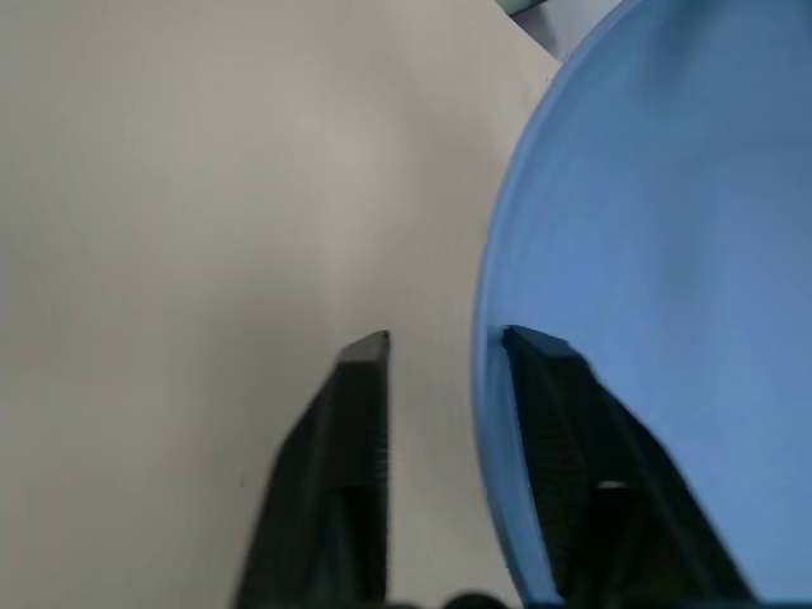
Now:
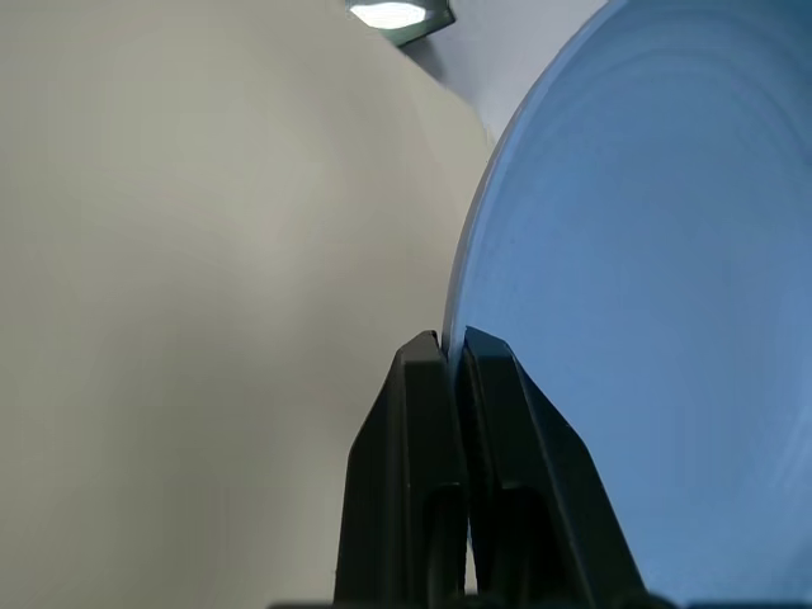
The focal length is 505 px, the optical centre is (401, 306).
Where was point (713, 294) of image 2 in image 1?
out of view
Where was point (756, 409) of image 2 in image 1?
out of view
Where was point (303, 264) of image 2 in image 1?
[416, 246]
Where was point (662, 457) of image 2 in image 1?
out of view
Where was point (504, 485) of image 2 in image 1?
on the gripper
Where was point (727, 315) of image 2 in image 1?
out of view
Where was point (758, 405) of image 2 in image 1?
out of view
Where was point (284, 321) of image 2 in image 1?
[398, 306]
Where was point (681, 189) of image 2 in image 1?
out of view
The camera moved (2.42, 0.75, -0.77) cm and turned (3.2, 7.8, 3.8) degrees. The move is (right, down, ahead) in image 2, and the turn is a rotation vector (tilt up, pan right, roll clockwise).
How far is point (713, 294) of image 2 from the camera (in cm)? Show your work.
In image 1: out of view, so can't triangulate
Depth: about 14.8 cm
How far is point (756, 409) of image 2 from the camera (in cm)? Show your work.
In image 1: out of view, so can't triangulate
Depth: about 15.9 cm
